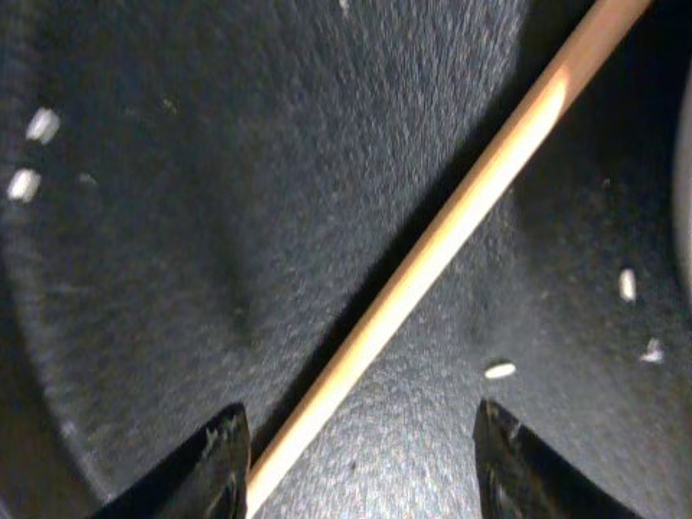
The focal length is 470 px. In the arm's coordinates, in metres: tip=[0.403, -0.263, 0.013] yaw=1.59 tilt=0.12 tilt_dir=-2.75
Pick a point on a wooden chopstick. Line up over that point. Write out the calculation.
Wooden chopstick: pixel (451, 247)
Where the gripper would land: (364, 382)
Offset right in the picture ≈ 0.017 m
Offset up in the picture ≈ 0.036 m
Picture right, in the arm's axes = (cos(yaw), sin(yaw)) = (cos(1.59), sin(1.59)) = (-0.019, 1.000)
Picture up, in the arm's axes = (-sin(yaw), cos(yaw)) = (-1.000, -0.019)
Move = offset right × picture right + offset up × picture up = 0.017 × (-0.019, 1.000) + 0.036 × (-1.000, -0.019) = (-0.036, 0.016) m
Target = tip + move = (0.403, -0.263) + (-0.036, 0.016) = (0.367, -0.247) m
Distance to move = √((-0.036)² + 0.016²) = 0.039 m
Lined up to begin with (within 0.02 m)? 0.039 ≥ 0.02, so no
